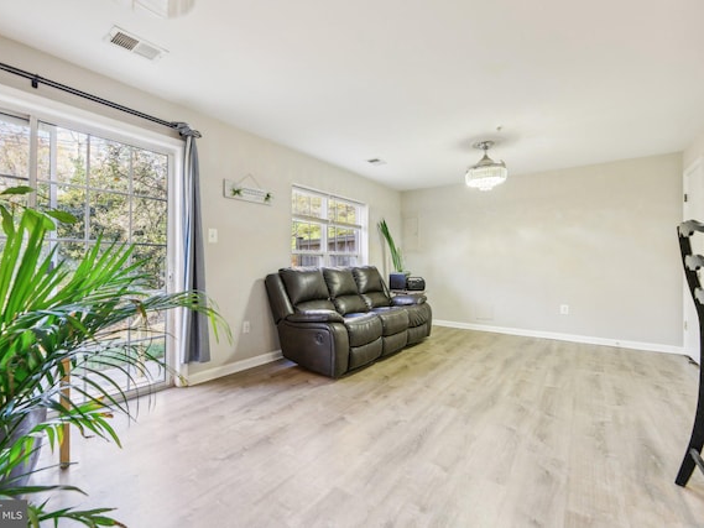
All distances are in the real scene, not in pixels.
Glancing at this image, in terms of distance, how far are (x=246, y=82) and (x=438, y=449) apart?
2.78m

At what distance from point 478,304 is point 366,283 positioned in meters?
2.00

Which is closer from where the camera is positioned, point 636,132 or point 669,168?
point 636,132

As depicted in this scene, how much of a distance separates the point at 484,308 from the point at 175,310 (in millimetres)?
4333

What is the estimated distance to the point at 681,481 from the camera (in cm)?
162

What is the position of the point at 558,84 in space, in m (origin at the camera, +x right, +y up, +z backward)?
(1.52, 1.33, -2.49)

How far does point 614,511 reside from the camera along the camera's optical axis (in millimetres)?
1457

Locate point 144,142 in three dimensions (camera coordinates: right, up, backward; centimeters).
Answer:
(-169, 98, -258)

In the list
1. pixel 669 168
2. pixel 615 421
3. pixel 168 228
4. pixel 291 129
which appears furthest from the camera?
pixel 669 168

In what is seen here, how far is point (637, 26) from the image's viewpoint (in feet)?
6.23

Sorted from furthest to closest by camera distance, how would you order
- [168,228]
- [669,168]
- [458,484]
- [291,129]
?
[669,168] → [291,129] → [168,228] → [458,484]

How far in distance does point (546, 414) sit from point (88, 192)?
362cm

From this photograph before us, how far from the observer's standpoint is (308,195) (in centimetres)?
423

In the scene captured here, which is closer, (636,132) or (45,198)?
(45,198)

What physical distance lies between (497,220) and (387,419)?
12.8 feet

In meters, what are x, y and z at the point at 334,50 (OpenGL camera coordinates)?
(-0.11, 1.35, -2.06)

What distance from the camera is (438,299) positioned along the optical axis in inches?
221

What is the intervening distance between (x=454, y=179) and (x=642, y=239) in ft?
8.02

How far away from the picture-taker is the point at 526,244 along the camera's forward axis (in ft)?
16.0

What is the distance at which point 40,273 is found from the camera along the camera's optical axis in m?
0.66

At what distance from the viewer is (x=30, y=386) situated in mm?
635

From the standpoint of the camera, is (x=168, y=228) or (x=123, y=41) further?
(x=168, y=228)

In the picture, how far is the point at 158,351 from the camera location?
2745 millimetres
